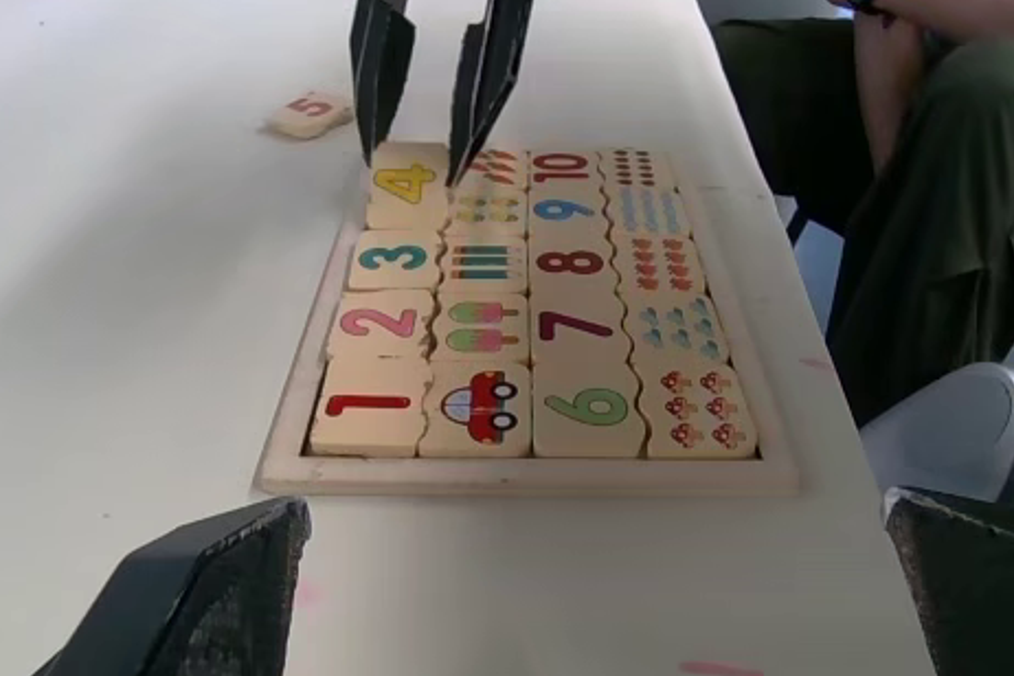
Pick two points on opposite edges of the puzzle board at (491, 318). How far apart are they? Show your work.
Physical span: about 13.4 cm
Endpoints: (311, 317), (744, 321)
Apparent span = sqrt((744 - 311)^2 + (321 - 317)^2) = 433 px
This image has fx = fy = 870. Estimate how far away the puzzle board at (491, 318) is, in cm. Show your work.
Distance from the camera = focal length * physical span / apparent span = 870 * 13.4 / 433 = 26.9 cm
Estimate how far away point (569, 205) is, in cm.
31.9
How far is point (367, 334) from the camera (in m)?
0.26
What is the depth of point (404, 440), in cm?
22.2
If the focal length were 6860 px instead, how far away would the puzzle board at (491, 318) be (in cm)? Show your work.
Distance from the camera = focal length * physical span / apparent span = 6860 * 13.4 / 433 = 212.3 cm
